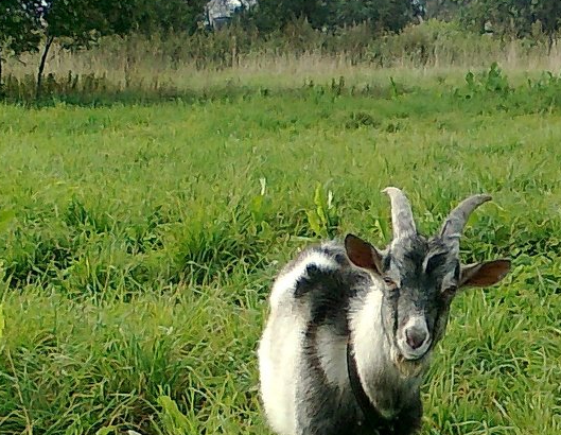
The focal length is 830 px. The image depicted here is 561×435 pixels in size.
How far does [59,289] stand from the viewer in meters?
4.02

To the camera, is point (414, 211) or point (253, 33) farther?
point (253, 33)

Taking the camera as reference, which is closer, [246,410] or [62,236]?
[246,410]

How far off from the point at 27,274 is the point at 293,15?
955 inches

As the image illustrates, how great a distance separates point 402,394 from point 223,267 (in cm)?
224

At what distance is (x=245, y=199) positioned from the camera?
4.84 meters

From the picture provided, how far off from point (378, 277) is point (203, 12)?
25823mm

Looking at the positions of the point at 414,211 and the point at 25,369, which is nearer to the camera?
the point at 25,369

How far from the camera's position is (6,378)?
3.09m

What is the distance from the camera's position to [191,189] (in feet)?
17.2

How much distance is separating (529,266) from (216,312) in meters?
1.60

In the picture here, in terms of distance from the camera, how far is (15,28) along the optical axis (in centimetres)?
1191

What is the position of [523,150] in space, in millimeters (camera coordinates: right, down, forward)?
(1981, -551, 6686)

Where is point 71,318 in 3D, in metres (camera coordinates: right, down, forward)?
(-0.87, 0.42, 3.50)

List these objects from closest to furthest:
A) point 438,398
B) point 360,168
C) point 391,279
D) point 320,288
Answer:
point 391,279
point 320,288
point 438,398
point 360,168

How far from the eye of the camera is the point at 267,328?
9.17 feet

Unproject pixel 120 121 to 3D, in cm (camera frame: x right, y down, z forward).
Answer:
(-178, -107, 922)

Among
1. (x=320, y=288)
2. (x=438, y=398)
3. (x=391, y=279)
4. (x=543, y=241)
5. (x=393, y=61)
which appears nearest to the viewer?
(x=391, y=279)

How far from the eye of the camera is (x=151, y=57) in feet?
54.3

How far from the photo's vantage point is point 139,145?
7.19 meters

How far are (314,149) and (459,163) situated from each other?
1.35 meters

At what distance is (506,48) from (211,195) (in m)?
15.2

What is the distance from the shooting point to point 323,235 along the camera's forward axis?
4.48 m
